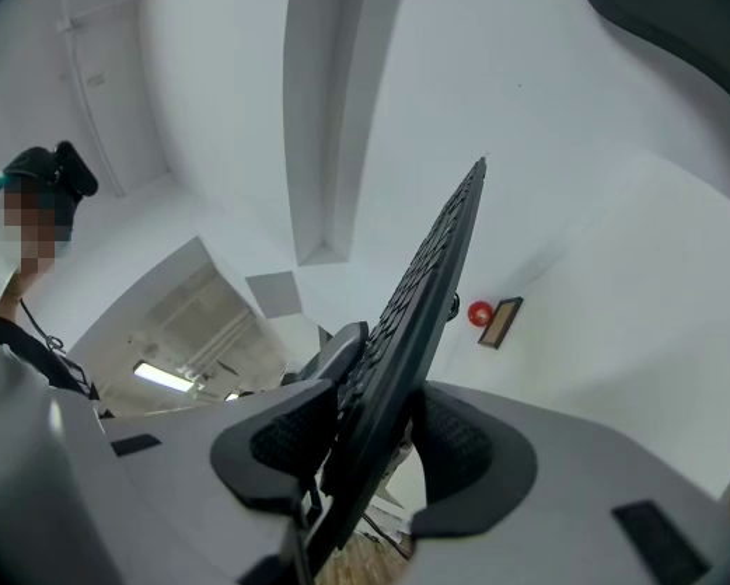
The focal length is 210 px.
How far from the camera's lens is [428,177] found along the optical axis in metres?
0.418

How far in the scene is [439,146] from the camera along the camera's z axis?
35.7cm

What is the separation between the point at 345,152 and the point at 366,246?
0.962 ft

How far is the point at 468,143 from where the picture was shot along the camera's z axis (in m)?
0.325

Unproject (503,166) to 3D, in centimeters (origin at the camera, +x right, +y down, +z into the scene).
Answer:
(26.9, -23.9, 32.1)

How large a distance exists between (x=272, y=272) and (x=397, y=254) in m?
0.477

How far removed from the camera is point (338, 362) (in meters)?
0.159

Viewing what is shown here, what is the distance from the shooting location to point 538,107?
21.4cm

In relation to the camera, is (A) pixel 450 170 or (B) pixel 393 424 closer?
(B) pixel 393 424

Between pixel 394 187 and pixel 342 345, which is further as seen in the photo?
pixel 394 187

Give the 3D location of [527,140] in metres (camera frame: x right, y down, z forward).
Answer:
(0.293, -0.265, 0.265)

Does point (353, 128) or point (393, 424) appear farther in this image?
point (353, 128)

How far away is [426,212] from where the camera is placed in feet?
1.587

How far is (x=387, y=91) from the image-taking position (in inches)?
12.44

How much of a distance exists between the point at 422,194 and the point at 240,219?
2.505 feet

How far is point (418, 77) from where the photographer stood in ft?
0.895

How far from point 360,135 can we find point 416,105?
14.9 cm
